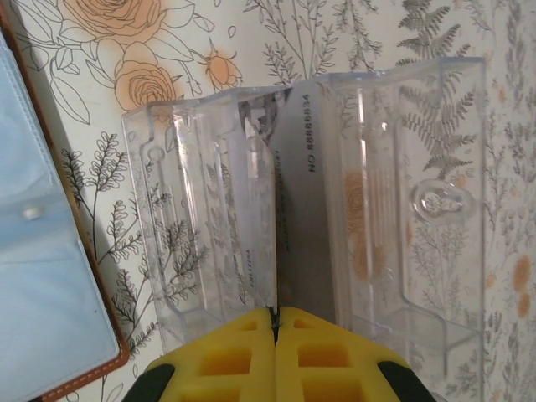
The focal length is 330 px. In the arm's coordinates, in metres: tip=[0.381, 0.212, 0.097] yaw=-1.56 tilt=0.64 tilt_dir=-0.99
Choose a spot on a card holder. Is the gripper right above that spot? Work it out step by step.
Card holder: pixel (59, 334)
Spot straight below the gripper: (185, 258)
Offset right in the image ≈ -0.055 m
Offset up in the image ≈ -0.017 m
Image right, in the arm's axes = (cos(yaw), sin(yaw)) = (cos(-1.56), sin(-1.56)) = (0.011, -1.000)
Image up, in the arm's axes = (-sin(yaw), cos(yaw)) = (1.000, 0.011)
Move = offset right × image right + offset up × image up = -0.055 × (0.011, -1.000) + (-0.017) × (1.000, 0.011) = (-0.018, 0.055) m
Goal = tip + move = (0.381, 0.212) + (-0.018, 0.055) = (0.363, 0.267) m
Length of the move = √((-0.018)² + 0.055²) = 0.058 m
Lined up (within 0.02 m)? 0.058 ≥ 0.02, so no
